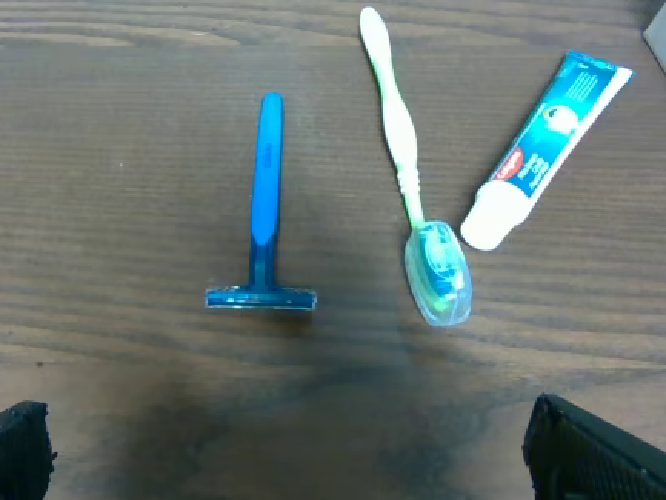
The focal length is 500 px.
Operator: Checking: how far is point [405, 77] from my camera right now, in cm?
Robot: 26.8 centimeters
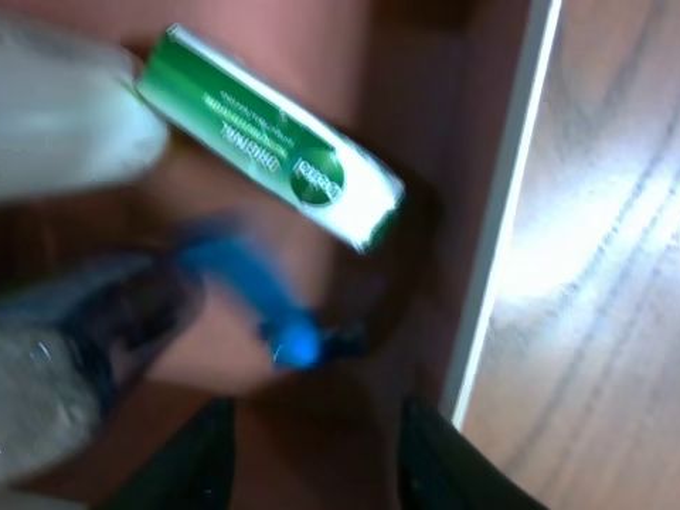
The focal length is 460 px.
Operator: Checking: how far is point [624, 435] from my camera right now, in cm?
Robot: 22.1 centimeters
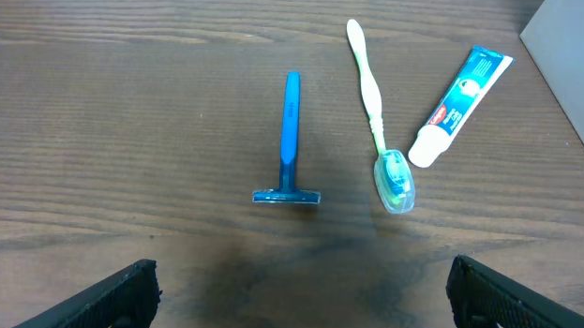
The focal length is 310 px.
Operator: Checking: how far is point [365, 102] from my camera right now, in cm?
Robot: 23.4 centimeters
